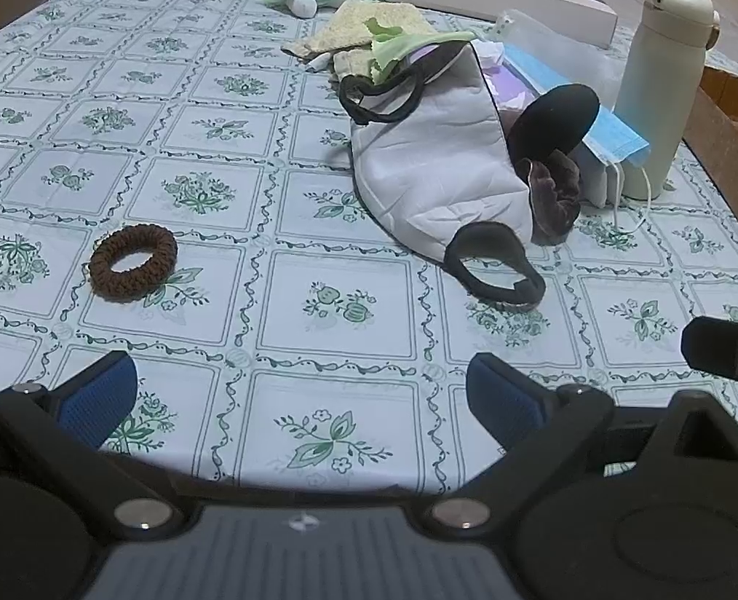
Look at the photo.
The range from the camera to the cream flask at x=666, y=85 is 36 cm.
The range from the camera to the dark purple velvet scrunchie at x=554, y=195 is 35 cm.
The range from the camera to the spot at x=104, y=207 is 32 cm.
